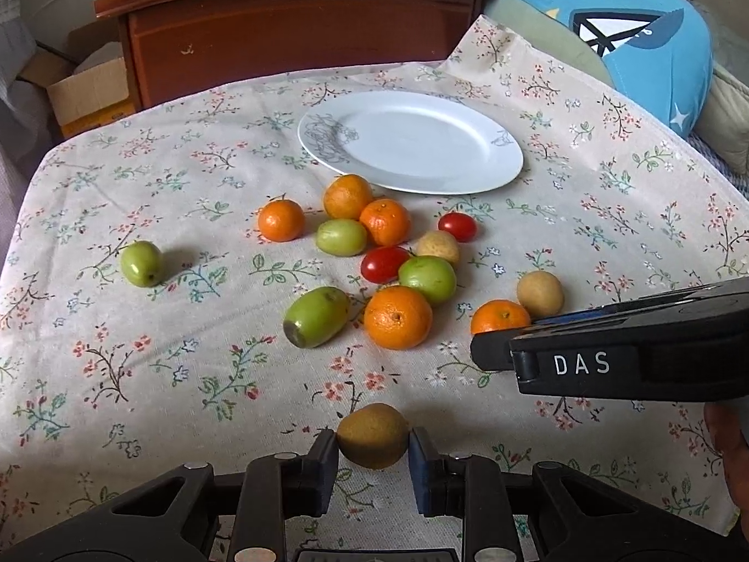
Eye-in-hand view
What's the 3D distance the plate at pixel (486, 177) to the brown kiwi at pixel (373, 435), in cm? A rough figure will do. My estimate is 26 centimeters.
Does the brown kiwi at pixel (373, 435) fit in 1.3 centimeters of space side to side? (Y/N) N.
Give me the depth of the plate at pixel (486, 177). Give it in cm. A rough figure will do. 31 centimeters.
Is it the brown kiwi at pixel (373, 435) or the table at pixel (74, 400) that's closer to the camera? It looks like the brown kiwi is nearer.
